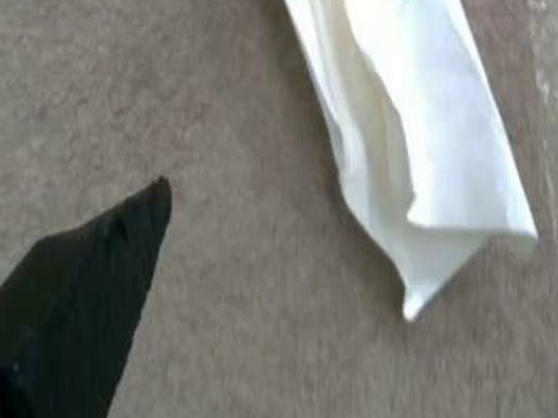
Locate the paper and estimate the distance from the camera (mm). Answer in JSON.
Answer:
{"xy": [385, 61], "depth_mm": 240}

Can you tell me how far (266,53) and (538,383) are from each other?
0.200 m

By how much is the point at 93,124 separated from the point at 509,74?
0.744ft

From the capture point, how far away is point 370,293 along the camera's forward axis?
0.268m

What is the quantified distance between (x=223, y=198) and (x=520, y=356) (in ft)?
0.563

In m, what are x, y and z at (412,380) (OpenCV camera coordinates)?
(0.071, 0.068, 0.264)

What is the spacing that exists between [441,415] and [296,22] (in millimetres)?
169

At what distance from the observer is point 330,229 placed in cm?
27.1

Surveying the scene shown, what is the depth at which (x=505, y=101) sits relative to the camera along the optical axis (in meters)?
0.279

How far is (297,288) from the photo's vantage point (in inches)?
10.55

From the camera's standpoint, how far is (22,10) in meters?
0.279

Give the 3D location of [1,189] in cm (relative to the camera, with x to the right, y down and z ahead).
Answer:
(-13.5, -0.7, 27.1)

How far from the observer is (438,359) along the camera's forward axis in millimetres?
265

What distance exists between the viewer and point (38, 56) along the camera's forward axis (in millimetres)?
277

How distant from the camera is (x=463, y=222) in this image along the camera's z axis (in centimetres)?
23.5
